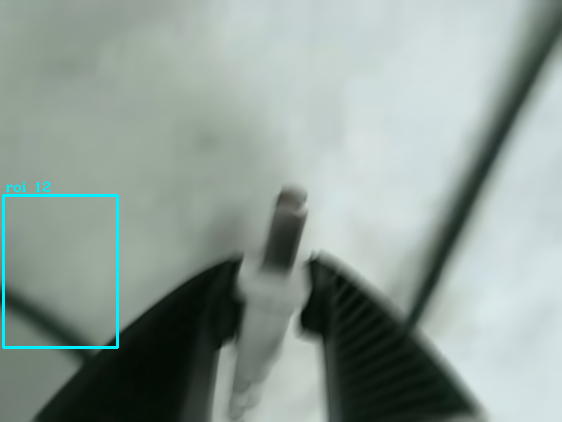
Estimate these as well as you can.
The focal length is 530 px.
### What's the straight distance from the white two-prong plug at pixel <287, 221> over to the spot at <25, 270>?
about 9.6 centimeters

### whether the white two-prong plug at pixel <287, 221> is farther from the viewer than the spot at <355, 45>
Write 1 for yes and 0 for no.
0

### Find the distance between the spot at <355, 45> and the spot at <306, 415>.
about 11.7 centimeters

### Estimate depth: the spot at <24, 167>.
about 16.3 centimeters

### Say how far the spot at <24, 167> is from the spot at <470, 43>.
about 13.5 centimeters

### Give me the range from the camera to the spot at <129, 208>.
about 16.3 centimeters

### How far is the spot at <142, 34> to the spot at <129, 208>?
about 5.1 centimeters

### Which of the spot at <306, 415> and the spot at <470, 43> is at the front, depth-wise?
the spot at <470, 43>

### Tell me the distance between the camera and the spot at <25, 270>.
about 16.9 centimeters

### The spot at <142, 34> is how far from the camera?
about 15.3 centimeters

